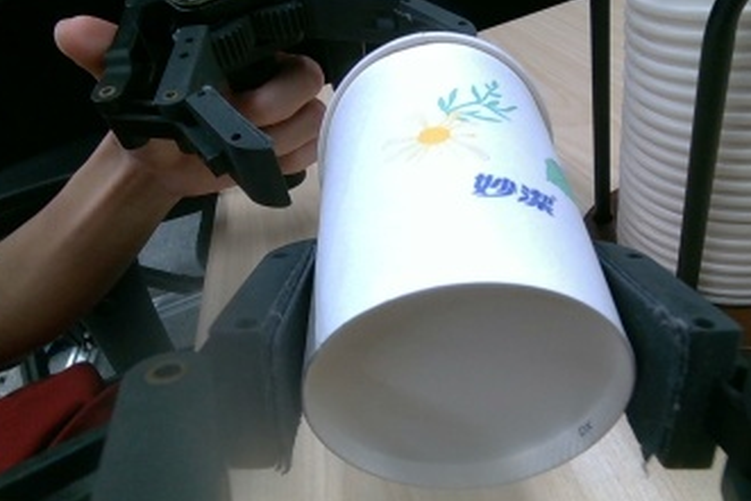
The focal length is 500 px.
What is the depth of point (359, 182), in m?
0.077
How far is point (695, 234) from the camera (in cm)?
14.2
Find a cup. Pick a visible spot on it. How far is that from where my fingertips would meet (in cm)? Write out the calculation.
Where the fingertips would meet: pixel (448, 275), depth ≈ 11.2 cm
Cup: pixel (468, 366), depth ≈ 6.6 cm
Forward = object depth - fingertip depth = 6.6 - 11.2 = -4.6 cm
Right of the fingertips ≈ -0.1 cm
Down from the fingertips ≈ 1.0 cm
Straight-line distance = √(forward² + right² + down²) = √((-4.6)² + (-0.1)² + 1.0²) = 4.7 cm
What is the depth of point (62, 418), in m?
0.257
